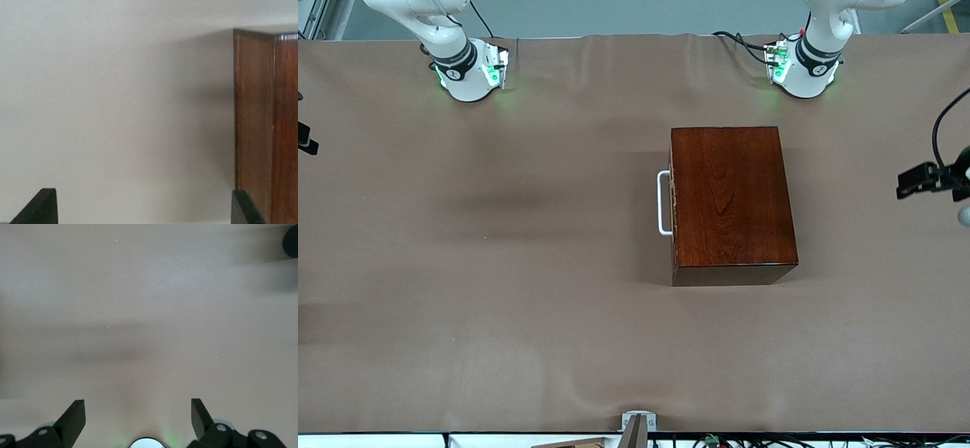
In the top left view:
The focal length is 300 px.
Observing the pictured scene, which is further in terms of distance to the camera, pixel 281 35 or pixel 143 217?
pixel 143 217

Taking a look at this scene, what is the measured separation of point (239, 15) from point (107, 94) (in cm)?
28.9

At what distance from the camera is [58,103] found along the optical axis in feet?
1.95

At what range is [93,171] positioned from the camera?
635mm

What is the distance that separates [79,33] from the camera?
1.807ft

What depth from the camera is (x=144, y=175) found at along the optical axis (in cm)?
63.3

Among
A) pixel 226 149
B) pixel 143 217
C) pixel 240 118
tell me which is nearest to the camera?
pixel 240 118

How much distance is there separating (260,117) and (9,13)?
47.5 centimetres

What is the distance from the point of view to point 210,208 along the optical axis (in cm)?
64.9

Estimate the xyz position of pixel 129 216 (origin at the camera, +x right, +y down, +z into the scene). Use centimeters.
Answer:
(-4.1, 22.5, 66.3)

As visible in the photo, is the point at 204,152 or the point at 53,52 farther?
the point at 204,152

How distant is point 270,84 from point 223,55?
0.20 metres

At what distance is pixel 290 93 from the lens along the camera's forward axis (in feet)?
1.15

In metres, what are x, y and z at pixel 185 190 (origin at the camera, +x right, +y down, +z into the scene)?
(0.077, 0.166, 0.638)

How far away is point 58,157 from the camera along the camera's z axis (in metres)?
0.63

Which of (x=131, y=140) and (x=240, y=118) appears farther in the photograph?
(x=131, y=140)

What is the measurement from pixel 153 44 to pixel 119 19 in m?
0.08

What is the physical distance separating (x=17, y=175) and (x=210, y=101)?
0.43 metres

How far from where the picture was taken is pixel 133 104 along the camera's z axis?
0.59 meters

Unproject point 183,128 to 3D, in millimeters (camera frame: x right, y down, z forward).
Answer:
(69, 32, 597)

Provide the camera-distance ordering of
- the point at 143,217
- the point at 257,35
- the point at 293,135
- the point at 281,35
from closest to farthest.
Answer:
the point at 281,35, the point at 293,135, the point at 257,35, the point at 143,217

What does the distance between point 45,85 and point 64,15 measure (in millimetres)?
140

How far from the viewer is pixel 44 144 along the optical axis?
2.040 feet
